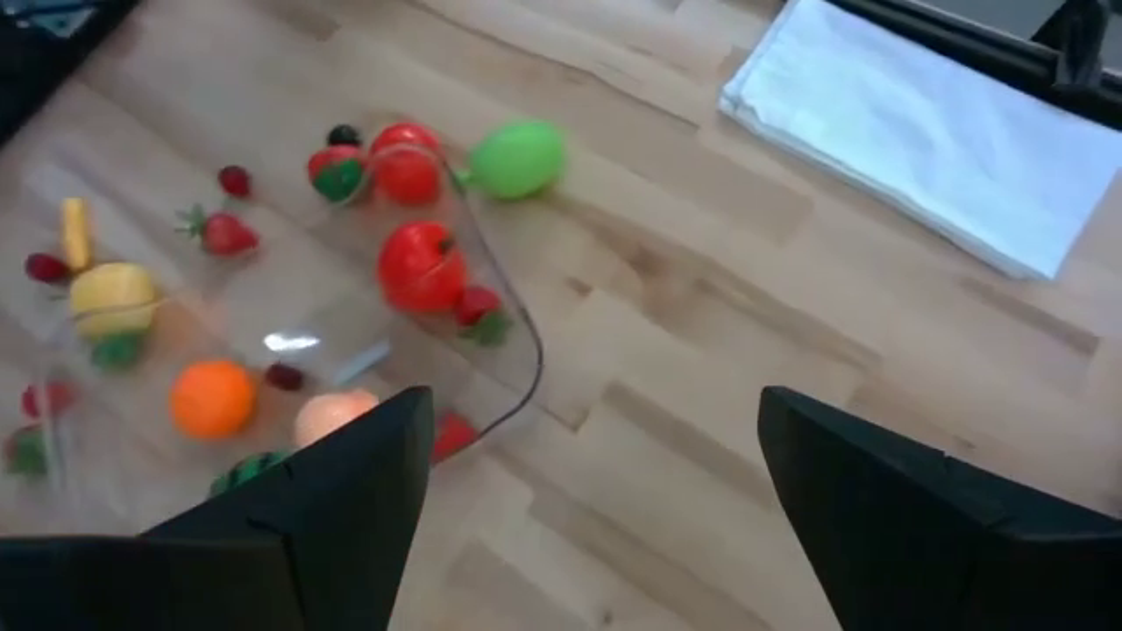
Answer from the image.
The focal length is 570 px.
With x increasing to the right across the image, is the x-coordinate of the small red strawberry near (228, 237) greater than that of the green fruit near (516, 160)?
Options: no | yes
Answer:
no
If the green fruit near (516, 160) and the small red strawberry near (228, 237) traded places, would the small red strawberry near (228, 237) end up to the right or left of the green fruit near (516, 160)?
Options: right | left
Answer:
right
